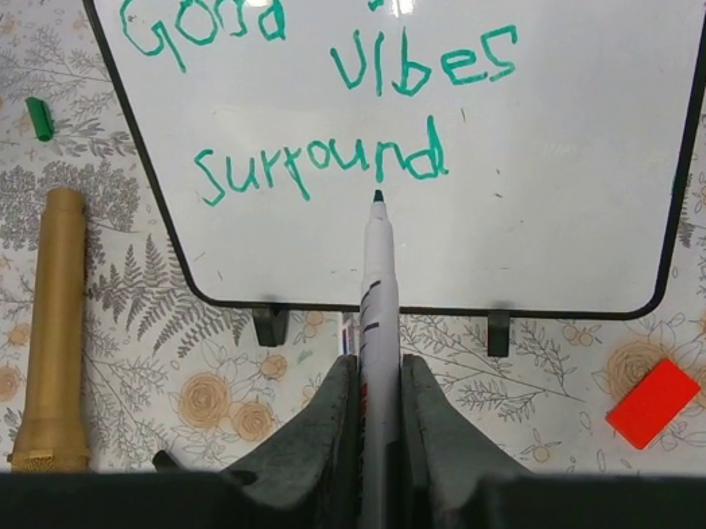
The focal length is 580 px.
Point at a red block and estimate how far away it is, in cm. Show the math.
Location: (654, 404)
Opposite edges: (621, 437), (683, 372)
Apparent span = √((683 - 621)² + (437 - 372)²) = 90 px
Real span ≈ 5.2 cm
Distance = focal length × real span / apparent span = 580 × 5.2 / 90 = 33.5 cm
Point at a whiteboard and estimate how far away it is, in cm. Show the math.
Location: (562, 170)
Opposite edges: (142, 162), (689, 162)
Apparent span = 689 - 142 = 547 px
Real span ≈ 29.7 cm
Distance = focal length × real span / apparent span = 580 × 29.7 / 547 = 31.5 cm
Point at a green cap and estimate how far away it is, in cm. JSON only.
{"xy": [41, 117], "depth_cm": 49.3}
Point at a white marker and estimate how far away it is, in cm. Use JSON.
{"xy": [379, 291], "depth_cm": 14.7}
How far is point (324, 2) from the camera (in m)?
0.271
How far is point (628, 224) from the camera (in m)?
0.299
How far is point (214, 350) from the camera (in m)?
0.418
